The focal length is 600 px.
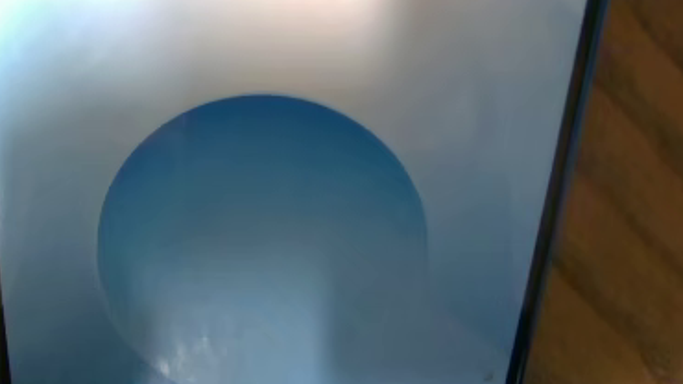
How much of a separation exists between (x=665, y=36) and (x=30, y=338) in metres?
0.096

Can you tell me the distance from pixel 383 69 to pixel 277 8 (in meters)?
0.015

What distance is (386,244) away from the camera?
0.266 feet

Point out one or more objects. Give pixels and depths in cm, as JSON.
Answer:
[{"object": "phone", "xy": [275, 248], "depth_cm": 7.9}]

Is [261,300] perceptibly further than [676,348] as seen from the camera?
No

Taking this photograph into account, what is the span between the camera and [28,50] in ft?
0.224

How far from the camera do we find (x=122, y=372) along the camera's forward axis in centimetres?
8.1

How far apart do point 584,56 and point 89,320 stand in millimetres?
73

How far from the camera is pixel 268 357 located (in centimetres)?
8.3

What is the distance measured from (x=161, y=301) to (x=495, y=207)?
0.152 feet

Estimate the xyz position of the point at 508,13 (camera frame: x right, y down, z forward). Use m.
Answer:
(0.019, -0.021, 0.075)

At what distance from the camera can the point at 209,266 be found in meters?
0.079

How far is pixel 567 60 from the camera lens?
77mm

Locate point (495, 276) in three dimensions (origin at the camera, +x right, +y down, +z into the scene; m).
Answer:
(0.020, 0.011, 0.084)

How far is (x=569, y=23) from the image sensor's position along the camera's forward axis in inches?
2.99

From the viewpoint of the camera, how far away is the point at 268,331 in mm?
82

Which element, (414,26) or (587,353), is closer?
(414,26)

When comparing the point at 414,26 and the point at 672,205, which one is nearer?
the point at 414,26
